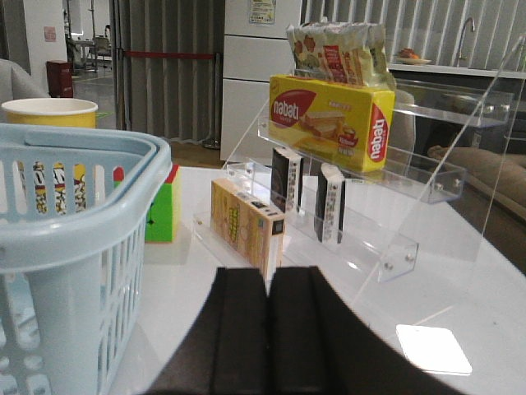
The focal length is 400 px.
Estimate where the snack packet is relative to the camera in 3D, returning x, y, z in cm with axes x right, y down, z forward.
(10.3, -16.6, 50.1)
